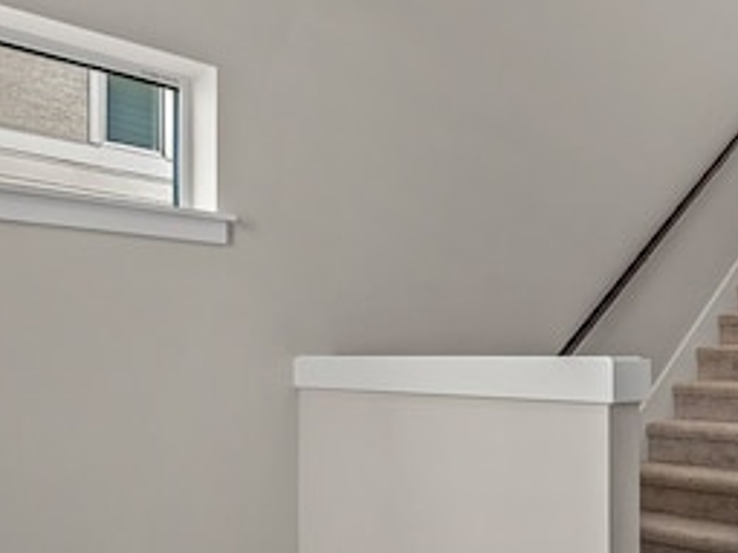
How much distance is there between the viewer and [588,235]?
3400 millimetres

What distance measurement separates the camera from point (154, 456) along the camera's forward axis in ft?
6.62

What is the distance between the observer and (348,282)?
8.06ft

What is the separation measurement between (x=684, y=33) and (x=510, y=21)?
1474 mm

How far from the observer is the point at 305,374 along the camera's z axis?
7.43 feet

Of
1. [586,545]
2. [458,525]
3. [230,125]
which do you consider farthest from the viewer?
[230,125]

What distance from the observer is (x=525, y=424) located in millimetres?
1669

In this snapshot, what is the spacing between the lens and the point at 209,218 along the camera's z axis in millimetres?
2153

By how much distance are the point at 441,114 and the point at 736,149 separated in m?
2.41

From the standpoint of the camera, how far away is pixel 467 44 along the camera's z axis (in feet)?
9.69

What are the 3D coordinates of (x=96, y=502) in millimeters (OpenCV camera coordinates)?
(-625, 535, 1925)

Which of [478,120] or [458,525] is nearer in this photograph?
[458,525]

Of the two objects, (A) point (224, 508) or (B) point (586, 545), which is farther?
(A) point (224, 508)

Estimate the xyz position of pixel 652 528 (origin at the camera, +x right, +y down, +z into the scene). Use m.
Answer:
(1.07, 0.95, 2.87)

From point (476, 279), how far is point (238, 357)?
3.28 ft

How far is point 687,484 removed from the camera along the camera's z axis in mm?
2992

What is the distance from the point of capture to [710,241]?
4.13 meters

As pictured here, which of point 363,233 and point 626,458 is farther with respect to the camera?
point 363,233

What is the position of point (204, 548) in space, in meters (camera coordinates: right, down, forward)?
(-0.42, 0.71, 2.08)

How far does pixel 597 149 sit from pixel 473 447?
2.09 m

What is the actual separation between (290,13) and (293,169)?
1.43 ft

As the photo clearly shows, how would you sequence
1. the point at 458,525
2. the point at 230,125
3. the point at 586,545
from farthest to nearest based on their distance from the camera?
the point at 230,125 > the point at 458,525 > the point at 586,545

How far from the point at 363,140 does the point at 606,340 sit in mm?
1528
